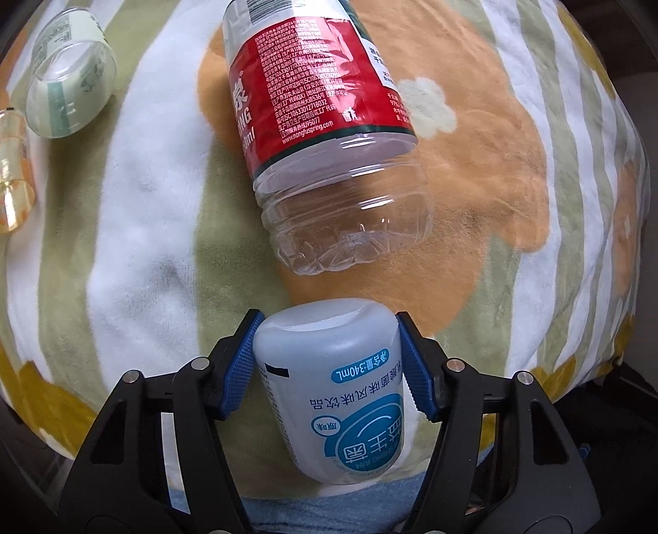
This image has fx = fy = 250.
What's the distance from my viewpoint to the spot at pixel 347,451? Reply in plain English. It's about 73 millimeters away.
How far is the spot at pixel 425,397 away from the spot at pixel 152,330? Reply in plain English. About 104 millimeters, straight-line.
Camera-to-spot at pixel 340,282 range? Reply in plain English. 102 millimeters from the camera.
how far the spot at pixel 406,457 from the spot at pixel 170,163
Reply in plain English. Straight line: 190 millimeters.
